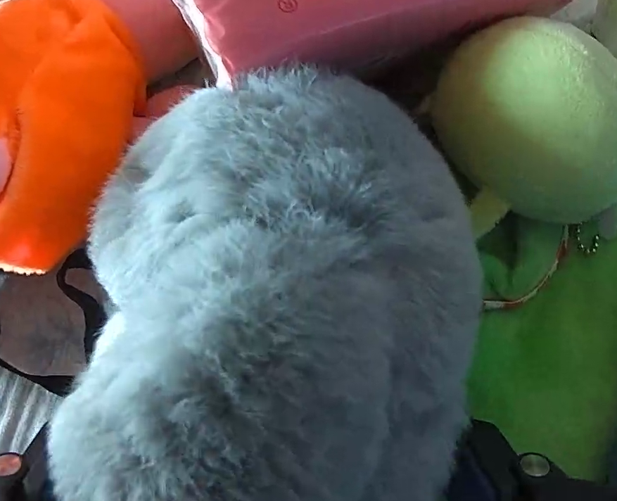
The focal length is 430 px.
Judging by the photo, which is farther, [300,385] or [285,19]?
[285,19]

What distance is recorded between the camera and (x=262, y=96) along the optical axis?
0.271 feet

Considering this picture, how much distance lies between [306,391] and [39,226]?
91 millimetres

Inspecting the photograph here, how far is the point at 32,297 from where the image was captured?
0.500 feet

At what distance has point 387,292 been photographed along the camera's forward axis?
0.232ft

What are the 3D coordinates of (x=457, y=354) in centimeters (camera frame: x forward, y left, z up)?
(7.5, -2.8, -1.9)

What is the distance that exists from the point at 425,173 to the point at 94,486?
3.24 inches

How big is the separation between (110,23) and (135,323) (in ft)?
0.362

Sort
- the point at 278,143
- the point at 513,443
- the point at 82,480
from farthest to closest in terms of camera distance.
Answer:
the point at 513,443, the point at 278,143, the point at 82,480

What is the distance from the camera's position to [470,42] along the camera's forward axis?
10.2 centimetres

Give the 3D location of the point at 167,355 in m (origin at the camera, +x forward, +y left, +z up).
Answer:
(0.063, 0.021, -0.016)

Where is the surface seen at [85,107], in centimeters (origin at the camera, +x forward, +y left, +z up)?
(11.3, 6.6, 4.4)

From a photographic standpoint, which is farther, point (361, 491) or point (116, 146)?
point (116, 146)

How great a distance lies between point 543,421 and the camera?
10.5 cm

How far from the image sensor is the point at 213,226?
0.240 ft

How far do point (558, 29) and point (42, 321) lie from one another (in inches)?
7.96

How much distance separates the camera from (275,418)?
0.195 ft

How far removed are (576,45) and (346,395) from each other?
10.2 centimetres

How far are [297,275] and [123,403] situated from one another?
34 mm

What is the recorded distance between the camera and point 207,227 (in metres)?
0.073

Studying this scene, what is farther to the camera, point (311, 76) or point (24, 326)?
point (24, 326)

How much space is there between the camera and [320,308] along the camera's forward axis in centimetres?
6.6

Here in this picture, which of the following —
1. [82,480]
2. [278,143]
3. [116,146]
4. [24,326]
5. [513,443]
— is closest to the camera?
[82,480]
